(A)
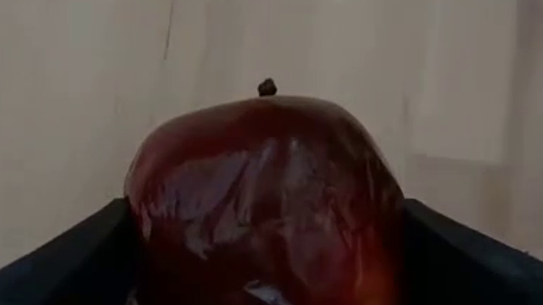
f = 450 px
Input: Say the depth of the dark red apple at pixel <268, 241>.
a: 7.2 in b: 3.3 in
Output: b
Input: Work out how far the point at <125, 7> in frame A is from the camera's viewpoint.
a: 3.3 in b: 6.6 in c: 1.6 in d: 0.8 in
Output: b
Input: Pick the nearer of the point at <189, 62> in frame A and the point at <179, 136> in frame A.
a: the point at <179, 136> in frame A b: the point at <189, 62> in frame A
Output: a
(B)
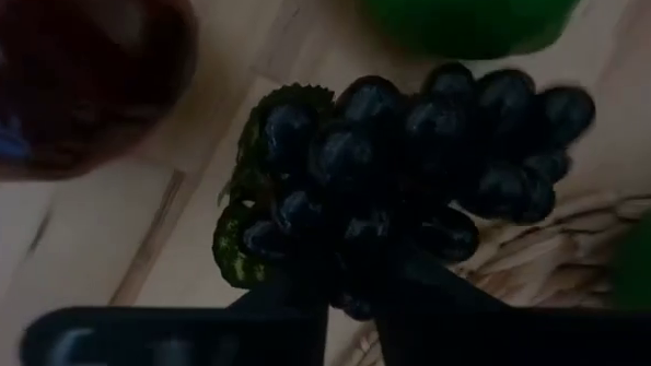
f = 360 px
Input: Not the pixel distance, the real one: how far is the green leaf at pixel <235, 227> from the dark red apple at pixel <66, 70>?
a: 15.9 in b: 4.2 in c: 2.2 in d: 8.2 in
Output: c
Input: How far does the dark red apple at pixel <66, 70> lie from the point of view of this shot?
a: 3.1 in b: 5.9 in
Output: a
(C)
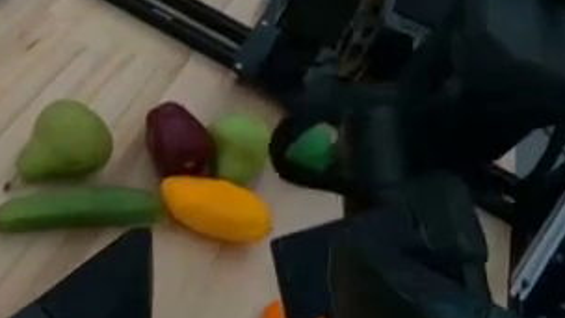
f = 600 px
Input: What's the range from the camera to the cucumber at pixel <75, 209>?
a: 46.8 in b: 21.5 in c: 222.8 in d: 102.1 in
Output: b
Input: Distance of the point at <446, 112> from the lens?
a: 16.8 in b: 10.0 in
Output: b
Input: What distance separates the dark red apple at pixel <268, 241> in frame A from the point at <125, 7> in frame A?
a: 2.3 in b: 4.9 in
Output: b
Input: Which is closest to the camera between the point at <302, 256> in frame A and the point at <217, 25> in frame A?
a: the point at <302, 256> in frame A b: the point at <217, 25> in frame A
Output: a
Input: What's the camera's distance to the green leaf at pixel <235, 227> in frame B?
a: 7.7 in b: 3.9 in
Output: b
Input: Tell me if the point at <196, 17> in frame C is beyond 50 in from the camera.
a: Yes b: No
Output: b
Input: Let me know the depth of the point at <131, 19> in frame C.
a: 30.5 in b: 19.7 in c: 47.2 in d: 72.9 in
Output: a
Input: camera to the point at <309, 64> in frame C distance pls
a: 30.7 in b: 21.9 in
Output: a
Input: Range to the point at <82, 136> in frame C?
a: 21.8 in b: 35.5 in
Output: a
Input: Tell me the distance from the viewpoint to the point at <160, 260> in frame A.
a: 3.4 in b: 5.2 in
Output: a
